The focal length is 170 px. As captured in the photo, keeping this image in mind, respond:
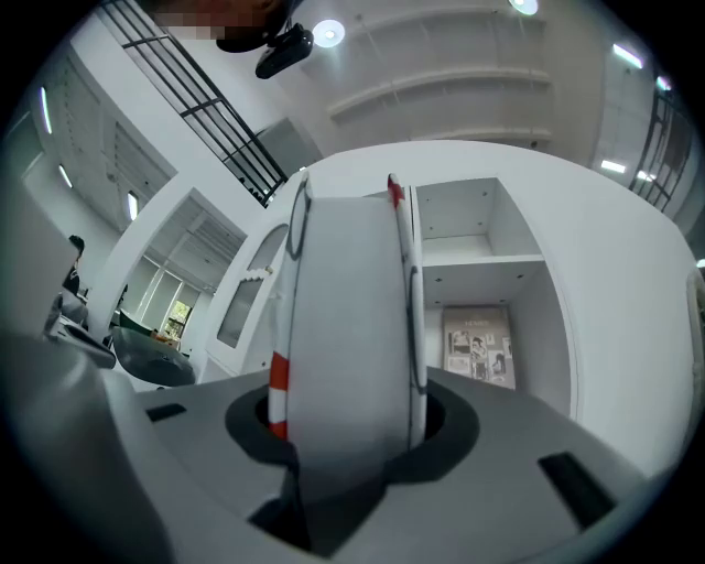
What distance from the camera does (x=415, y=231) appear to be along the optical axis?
37.1cm

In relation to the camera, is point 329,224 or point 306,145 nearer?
point 329,224

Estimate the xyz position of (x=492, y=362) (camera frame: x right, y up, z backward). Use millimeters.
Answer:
(329, -195, -294)

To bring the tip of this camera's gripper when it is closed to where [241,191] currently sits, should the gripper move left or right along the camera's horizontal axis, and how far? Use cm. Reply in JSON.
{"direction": "left", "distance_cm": 122.1}

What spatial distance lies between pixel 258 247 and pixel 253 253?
0.036 m

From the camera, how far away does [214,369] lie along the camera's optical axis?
47.7cm

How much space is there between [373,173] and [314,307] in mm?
1338

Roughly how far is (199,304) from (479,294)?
7.263 metres

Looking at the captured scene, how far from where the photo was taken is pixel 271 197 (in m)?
2.090

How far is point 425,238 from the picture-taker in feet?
2.062

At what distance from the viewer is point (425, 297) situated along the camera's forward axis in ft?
1.398

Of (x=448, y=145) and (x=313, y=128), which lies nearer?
(x=448, y=145)

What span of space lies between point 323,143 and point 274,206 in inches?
92.88

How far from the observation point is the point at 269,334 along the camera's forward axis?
17.69 inches

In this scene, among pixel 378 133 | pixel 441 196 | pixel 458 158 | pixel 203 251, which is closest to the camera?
pixel 441 196

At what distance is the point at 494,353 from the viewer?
1.010 feet

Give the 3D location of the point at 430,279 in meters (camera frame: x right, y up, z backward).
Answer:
(0.174, 0.001, -0.349)

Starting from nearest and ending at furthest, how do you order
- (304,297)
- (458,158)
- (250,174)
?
1. (304,297)
2. (458,158)
3. (250,174)

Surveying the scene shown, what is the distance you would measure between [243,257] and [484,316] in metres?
1.698

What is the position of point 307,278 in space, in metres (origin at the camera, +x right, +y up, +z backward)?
(-0.022, 0.001, -0.080)

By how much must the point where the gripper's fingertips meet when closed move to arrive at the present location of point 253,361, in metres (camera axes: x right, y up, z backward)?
(-0.264, -0.175, -0.287)

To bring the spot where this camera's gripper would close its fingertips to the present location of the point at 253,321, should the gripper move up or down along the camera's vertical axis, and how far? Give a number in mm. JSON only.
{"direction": "down", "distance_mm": 65}

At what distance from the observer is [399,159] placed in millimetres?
1125

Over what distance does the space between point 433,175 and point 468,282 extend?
827mm

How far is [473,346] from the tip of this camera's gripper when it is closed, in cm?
40.3

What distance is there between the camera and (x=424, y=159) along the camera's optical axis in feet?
3.229

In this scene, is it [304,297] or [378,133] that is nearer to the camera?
[304,297]
